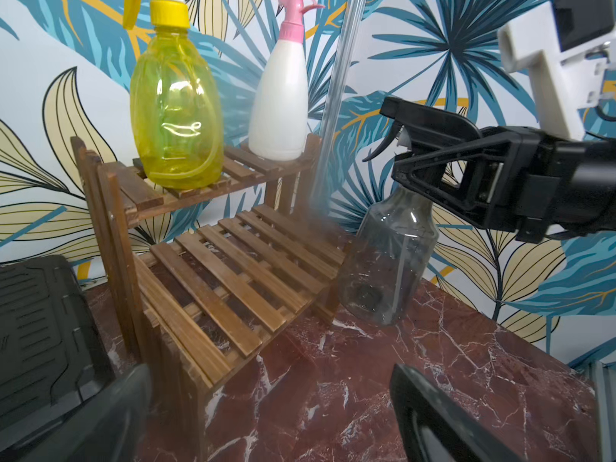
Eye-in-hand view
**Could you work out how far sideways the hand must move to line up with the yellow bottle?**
Left by 3.1 inches

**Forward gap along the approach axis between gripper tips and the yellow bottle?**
6.8 inches

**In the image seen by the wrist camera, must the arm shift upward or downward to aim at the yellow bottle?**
Up

